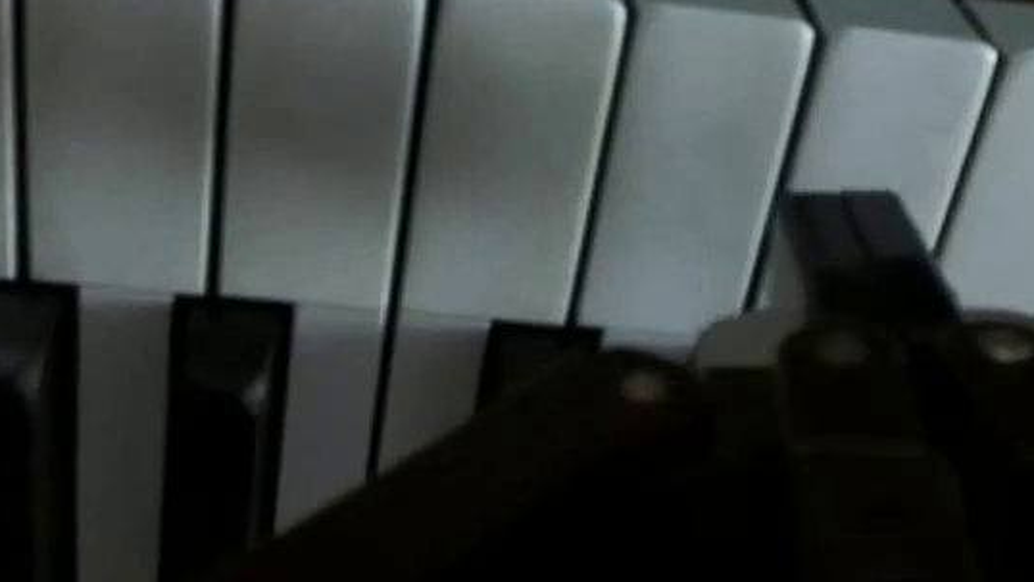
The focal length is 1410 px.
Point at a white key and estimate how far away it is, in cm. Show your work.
Position in the image: (525, 62)
Edges: (411, 196), (586, 219)
Apparent size = √((586 - 411)² + (219 - 196)²) = 177 px
Physical size ≈ 2.2 cm
Depth = focal length × physical size / apparent size = 1410 × 2.2 / 177 = 17.5 cm
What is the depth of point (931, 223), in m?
0.184
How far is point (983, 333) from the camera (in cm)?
12.9
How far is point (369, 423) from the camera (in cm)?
19.2
